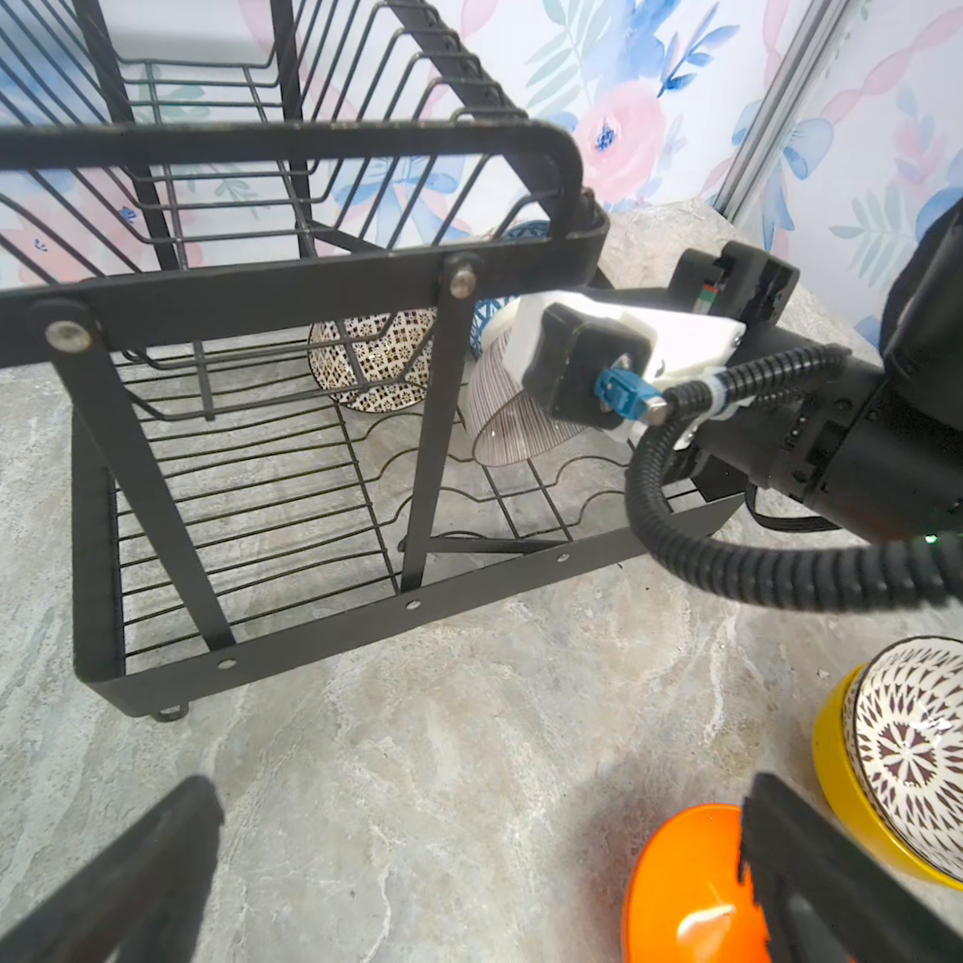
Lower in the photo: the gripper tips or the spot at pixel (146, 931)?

the spot at pixel (146, 931)

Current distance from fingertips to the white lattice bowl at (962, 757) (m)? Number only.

0.374

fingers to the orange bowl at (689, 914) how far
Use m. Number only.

0.257

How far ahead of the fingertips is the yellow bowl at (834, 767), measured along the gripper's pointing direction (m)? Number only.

0.143

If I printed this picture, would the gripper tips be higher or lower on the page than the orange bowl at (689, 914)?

higher

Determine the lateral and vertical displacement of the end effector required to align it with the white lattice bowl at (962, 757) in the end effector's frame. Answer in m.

0.286 right / 0.185 down

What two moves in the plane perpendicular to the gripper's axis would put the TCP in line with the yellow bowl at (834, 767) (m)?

0.201 right / 0.178 down

